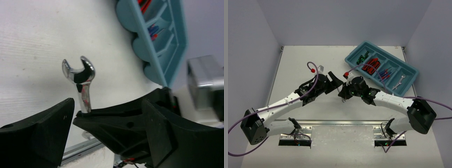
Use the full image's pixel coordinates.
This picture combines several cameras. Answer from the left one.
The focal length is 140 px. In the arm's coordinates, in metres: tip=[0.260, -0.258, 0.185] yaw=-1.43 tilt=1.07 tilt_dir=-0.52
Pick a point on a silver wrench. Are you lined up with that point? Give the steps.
Silver wrench: pixel (81, 82)
Where the gripper would land if it went straight down: (88, 97)
Gap right in the image: about -0.014 m
Gap up in the image: about 0.020 m
Image right, in the arm's axes = (cos(yaw), sin(yaw)) = (cos(-1.43), sin(-1.43)) = (0.140, -0.990)
Image up, in the arm's axes = (-sin(yaw), cos(yaw)) = (0.990, 0.140)
Move = gap right * image right + gap up * image up = -0.014 * (0.140, -0.990) + 0.020 * (0.990, 0.140) = (0.018, 0.017) m
New position = tip + move = (0.260, -0.258) + (0.018, 0.017) = (0.278, -0.241) m
Distance to move = sqrt(0.018^2 + 0.017^2) = 0.025 m
Lined up (within 0.02 m)? 0.025 >= 0.02, so no
